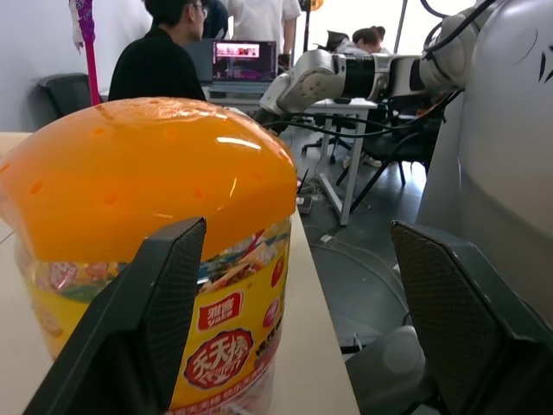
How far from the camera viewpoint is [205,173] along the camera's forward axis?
0.12 m

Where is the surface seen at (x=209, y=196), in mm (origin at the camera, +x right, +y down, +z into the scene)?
(-23, -5, 119)

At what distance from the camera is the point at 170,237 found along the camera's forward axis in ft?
0.26

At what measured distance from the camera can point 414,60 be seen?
409 millimetres

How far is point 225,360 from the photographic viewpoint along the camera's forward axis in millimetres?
157

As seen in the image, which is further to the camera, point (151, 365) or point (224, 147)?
point (224, 147)

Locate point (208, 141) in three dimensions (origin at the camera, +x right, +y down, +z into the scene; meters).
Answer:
(-0.026, -0.027, 0.134)

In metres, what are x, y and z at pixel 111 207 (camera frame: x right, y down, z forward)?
(-0.052, -0.001, 0.108)

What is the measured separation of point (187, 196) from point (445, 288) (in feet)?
0.27

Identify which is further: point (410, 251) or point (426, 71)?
point (426, 71)

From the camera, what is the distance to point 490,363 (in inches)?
2.40

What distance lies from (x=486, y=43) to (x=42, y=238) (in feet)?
1.16

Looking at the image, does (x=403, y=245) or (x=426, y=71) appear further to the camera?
(x=426, y=71)

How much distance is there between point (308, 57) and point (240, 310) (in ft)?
1.27

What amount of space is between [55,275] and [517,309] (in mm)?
136

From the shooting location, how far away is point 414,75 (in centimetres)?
41.0

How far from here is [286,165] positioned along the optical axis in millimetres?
150

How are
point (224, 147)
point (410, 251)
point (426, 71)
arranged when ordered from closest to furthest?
point (410, 251) → point (224, 147) → point (426, 71)

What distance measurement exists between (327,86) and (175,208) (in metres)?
0.38

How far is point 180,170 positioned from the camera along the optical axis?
0.393ft

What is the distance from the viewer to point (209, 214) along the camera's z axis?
0.387 ft

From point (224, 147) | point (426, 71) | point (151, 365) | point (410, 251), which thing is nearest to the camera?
point (151, 365)

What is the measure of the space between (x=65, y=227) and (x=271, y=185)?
7.3cm
